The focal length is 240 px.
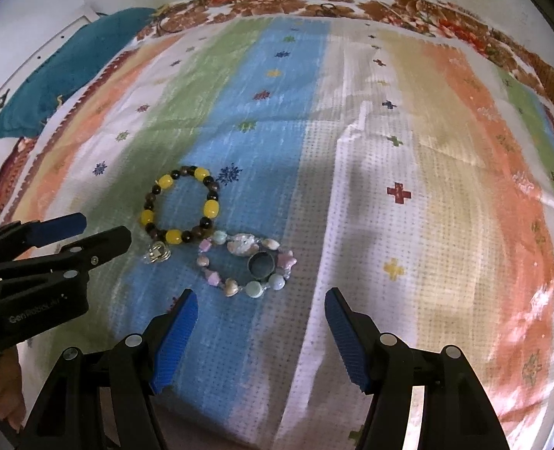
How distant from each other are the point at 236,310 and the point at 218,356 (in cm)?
3.5

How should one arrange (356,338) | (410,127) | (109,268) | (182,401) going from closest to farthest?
(356,338) → (182,401) → (109,268) → (410,127)

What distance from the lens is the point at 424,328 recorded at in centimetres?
12.4

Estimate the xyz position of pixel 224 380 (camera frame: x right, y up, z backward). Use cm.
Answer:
(-3.3, -10.0, -12.7)

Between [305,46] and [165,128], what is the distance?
0.247 meters

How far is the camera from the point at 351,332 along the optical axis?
3.19 inches

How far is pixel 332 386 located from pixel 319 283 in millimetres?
68

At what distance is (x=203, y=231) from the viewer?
0.579 feet

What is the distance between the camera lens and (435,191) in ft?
0.531

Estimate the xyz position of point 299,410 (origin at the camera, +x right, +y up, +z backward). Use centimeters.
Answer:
(1.6, -11.4, -11.4)

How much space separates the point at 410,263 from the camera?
14.5cm

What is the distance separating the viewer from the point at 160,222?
0.617 feet

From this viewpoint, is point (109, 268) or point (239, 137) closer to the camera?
point (109, 268)

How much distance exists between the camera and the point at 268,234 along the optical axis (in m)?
0.168

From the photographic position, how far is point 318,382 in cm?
12.0

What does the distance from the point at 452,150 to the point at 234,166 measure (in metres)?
0.212
